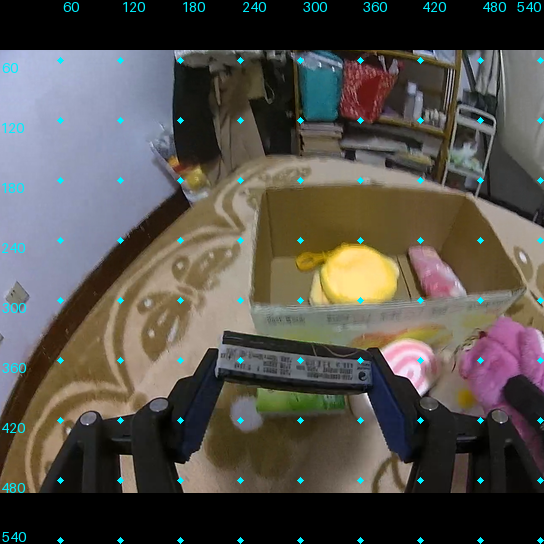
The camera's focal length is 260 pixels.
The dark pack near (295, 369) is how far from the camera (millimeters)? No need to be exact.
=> 94 millimeters
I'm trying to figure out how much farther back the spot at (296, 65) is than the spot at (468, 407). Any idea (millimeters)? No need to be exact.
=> 667 millimeters
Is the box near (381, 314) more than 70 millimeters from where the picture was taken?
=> Yes
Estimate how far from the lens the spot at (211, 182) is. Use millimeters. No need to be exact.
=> 1170 millimeters
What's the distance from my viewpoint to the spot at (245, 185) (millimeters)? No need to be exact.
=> 533 millimeters
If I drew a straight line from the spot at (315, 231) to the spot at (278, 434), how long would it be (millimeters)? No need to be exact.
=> 219 millimeters
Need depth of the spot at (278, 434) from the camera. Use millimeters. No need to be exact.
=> 198 millimeters
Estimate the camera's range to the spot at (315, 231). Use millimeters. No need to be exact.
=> 296 millimeters
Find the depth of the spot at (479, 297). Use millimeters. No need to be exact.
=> 149 millimeters
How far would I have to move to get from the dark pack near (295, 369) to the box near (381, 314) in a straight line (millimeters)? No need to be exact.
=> 96 millimeters
